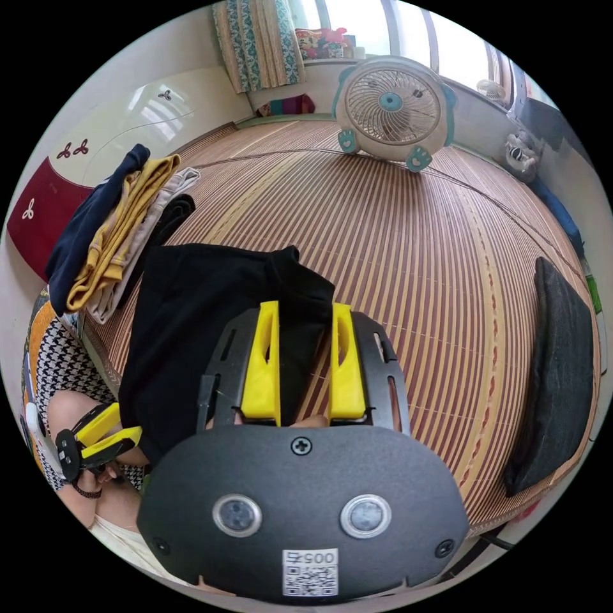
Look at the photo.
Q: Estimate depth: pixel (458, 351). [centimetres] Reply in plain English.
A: I'd estimate 16.0 centimetres.
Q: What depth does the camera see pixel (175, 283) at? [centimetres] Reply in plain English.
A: Close to 19.7 centimetres.
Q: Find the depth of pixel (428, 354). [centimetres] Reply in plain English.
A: Pixel (428, 354) sits about 16.6 centimetres away.
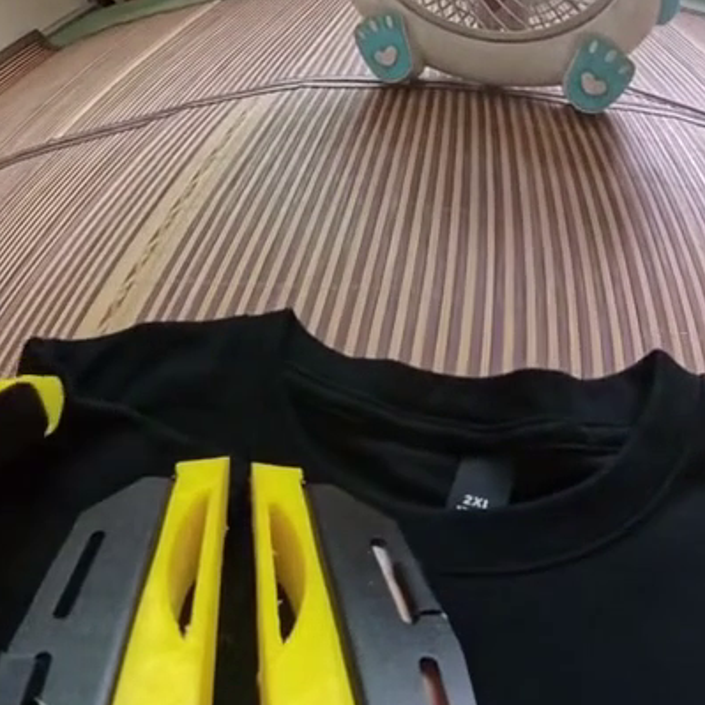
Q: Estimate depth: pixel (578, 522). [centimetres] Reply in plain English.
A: I'd estimate 18.3 centimetres.
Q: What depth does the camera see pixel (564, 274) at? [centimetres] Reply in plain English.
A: Close to 28.5 centimetres.
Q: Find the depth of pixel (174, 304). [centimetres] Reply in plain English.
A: Pixel (174, 304) sits about 29.5 centimetres away.
